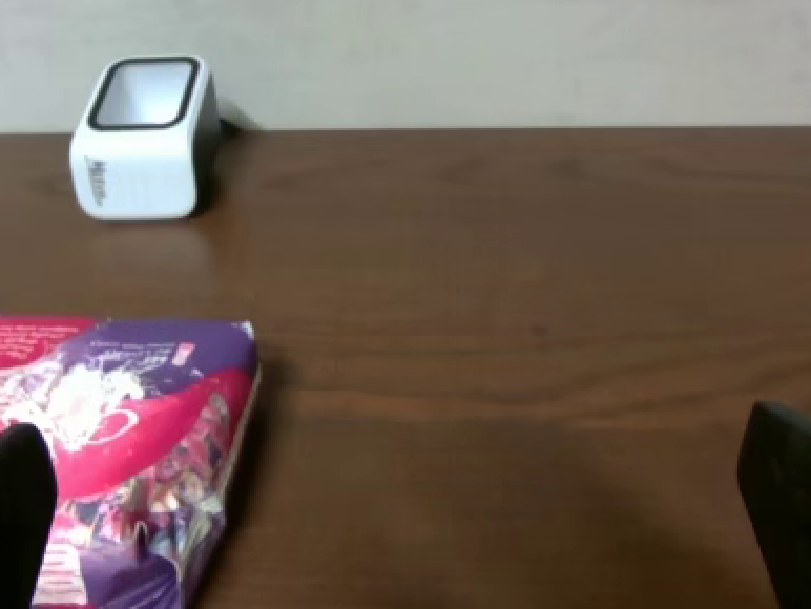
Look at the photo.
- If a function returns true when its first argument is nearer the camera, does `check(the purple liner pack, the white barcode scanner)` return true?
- Yes
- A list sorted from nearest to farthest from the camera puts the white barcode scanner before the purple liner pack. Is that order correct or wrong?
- Wrong
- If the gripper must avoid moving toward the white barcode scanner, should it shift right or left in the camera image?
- Right
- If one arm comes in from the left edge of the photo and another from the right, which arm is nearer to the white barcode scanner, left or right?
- Left
